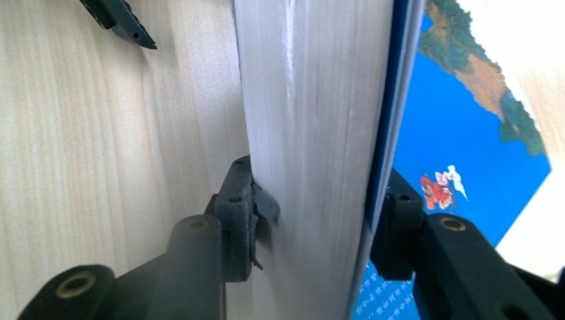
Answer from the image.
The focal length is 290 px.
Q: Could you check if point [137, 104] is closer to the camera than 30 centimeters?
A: Yep
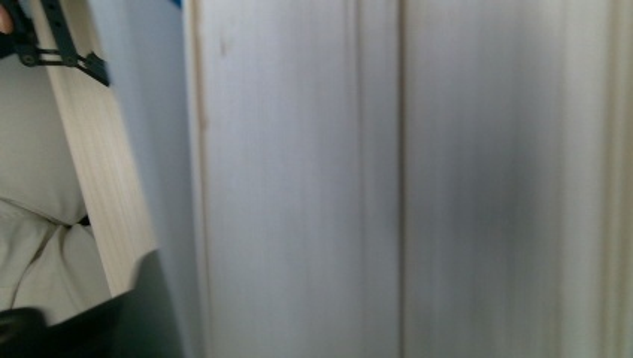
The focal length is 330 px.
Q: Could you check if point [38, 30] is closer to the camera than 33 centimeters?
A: Yep
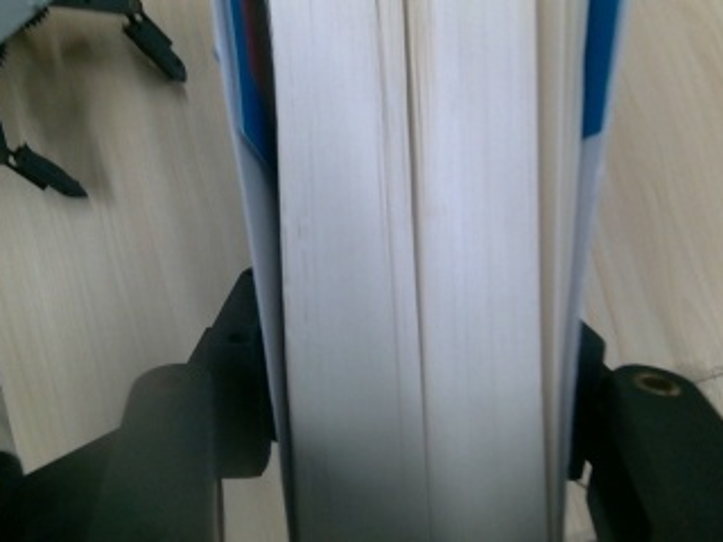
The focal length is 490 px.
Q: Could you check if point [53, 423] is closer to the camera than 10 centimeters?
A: Nope
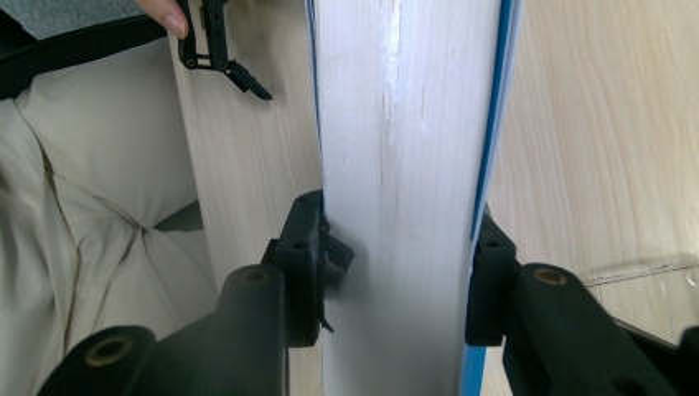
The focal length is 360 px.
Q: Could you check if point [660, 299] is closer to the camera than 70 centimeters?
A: Yep
